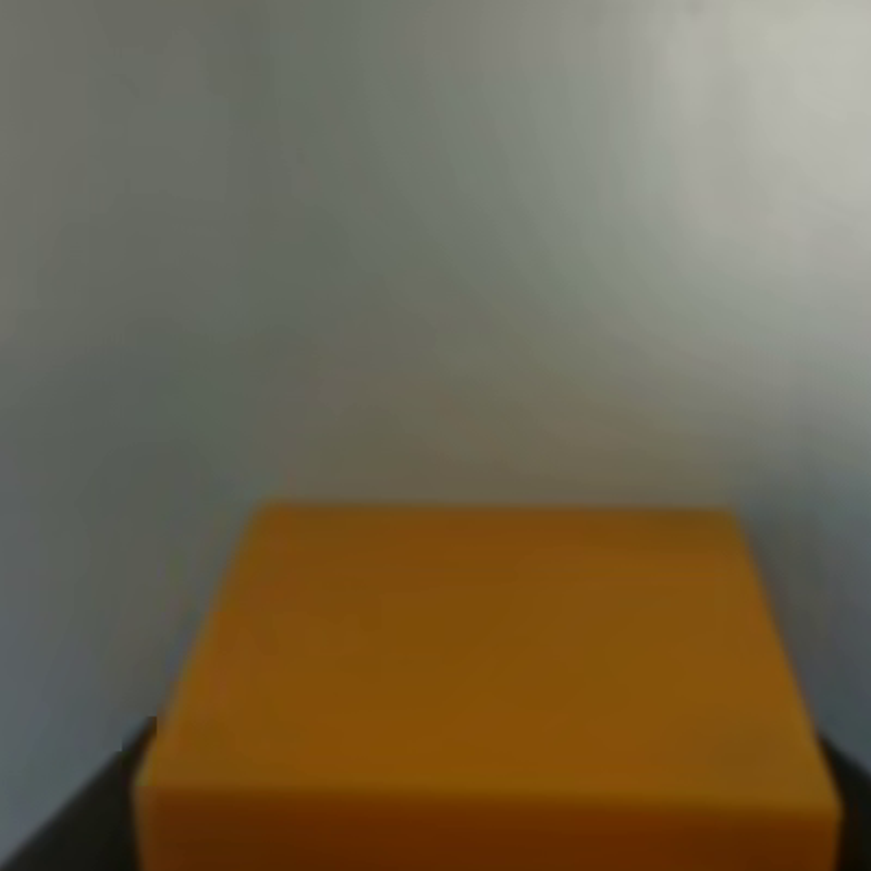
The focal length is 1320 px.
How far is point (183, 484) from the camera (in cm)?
11.1
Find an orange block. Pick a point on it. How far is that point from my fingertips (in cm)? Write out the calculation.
Where the fingertips would meet: at (483, 767), depth: about 12.4 cm
Orange block: at (484, 724), depth: about 7.9 cm
Forward = object depth - fingertip depth = 7.9 - 12.4 = -4.5 cm
Right of the fingertips: about -0.1 cm
Down from the fingertips: about -1.4 cm
Straight-line distance = sqrt(forward^2 + right^2 + down^2) = sqrt((-4.5)^2 + (-0.1)^2 + (-1.4)^2) = 4.7 cm
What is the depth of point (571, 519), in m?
0.11
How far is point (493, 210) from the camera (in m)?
0.10
